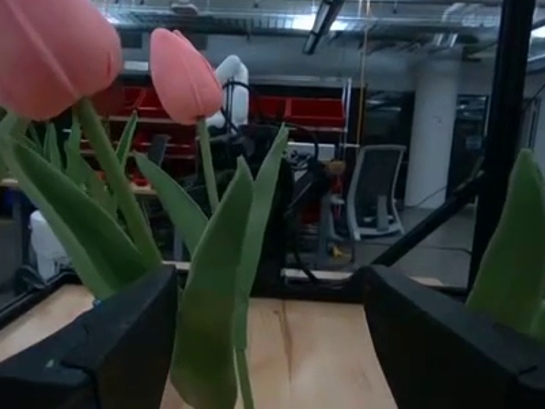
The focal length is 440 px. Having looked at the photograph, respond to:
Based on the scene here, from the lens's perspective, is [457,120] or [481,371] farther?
[457,120]

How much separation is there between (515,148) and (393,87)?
4.51 m

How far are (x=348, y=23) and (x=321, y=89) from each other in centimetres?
80.7

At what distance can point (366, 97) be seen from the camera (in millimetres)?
4985

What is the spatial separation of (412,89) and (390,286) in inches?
208.19

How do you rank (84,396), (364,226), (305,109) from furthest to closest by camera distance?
(305,109)
(364,226)
(84,396)

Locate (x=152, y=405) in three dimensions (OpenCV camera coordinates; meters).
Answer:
(-0.023, 0.038, 0.081)

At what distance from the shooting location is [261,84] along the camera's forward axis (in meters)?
4.77

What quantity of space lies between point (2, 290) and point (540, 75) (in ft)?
17.40

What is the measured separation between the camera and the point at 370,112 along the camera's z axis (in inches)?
195.71

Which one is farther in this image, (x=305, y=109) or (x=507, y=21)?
(x=305, y=109)

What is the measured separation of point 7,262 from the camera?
127.63 inches

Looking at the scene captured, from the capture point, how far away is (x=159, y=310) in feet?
0.28

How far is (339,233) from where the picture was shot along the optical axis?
337.3 cm

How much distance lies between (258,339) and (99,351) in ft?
1.87

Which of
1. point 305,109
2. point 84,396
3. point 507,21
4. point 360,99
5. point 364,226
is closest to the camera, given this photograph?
point 84,396

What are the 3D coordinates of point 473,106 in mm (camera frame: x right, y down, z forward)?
(2188, -1068, 4994)

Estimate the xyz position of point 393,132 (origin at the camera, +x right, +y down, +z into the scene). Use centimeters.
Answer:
(132.1, -79.2, 497.7)

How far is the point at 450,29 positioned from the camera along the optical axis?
4.90 m

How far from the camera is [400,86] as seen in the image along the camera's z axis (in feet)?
16.38

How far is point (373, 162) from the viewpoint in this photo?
315.8 centimetres

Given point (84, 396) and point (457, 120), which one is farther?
point (457, 120)

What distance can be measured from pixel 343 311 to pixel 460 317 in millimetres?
675
